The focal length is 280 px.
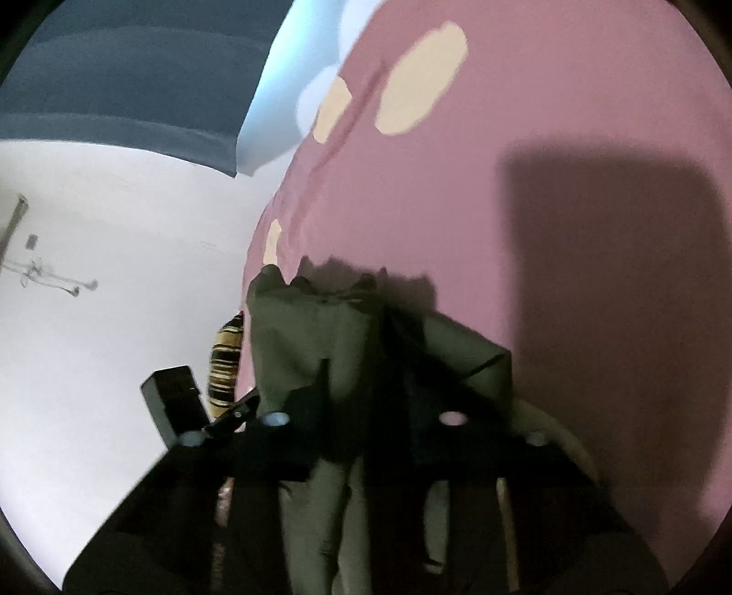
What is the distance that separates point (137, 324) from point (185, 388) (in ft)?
3.28

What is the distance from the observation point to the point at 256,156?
685 millimetres

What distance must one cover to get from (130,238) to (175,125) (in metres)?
0.85

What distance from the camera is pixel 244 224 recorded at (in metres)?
1.02

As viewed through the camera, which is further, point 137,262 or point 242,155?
point 137,262

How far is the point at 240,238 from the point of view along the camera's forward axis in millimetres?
1124

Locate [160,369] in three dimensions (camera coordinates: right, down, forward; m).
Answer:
(-0.863, 0.303, 0.942)

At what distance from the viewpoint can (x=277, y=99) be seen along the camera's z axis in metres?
0.51

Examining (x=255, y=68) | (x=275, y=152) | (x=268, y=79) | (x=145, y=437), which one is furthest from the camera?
(x=145, y=437)

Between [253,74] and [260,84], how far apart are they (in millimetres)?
97

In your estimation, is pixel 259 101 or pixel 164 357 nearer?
pixel 259 101

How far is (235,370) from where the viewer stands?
757 mm

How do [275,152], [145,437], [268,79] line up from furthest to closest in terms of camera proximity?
[145,437]
[275,152]
[268,79]

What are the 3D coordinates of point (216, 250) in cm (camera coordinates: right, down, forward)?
(-69.2, -21.9, 118.6)

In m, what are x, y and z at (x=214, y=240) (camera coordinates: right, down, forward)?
(-0.673, -0.256, 1.130)

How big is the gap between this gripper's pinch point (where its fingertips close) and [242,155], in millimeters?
779

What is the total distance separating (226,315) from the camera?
1.16m

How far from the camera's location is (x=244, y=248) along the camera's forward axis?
1206 millimetres

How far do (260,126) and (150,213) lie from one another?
733 millimetres

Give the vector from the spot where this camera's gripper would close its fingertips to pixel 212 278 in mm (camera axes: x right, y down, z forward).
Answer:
(-690, -121, 1027)

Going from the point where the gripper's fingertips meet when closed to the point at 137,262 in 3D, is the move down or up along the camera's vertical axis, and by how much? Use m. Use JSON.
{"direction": "up", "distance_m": 0.189}

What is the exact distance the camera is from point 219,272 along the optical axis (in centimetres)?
117.6

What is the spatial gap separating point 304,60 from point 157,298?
3.563 ft

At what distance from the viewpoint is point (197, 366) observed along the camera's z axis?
41.04 inches

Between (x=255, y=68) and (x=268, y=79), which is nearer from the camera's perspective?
(x=255, y=68)

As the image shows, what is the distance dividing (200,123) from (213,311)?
0.88 m
